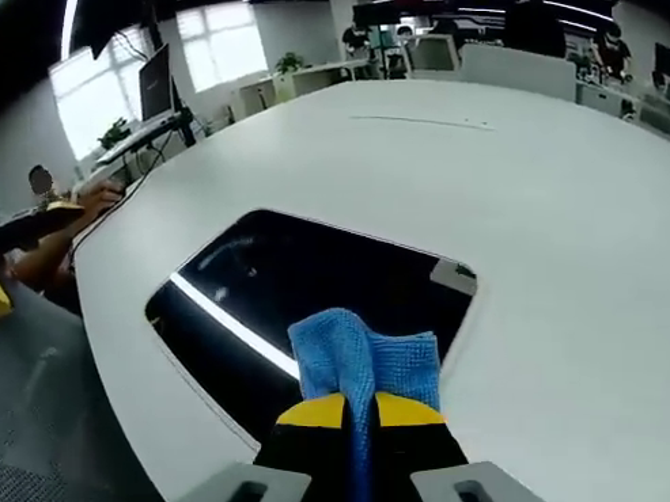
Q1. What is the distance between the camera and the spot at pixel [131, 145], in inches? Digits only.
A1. 24.8

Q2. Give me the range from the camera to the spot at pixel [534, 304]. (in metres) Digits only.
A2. 0.143

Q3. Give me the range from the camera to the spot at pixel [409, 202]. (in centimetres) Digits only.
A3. 25.4

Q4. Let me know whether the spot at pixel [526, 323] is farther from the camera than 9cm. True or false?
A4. true

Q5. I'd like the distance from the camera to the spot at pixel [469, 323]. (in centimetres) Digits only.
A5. 14.3

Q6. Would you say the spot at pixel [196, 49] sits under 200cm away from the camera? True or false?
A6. false

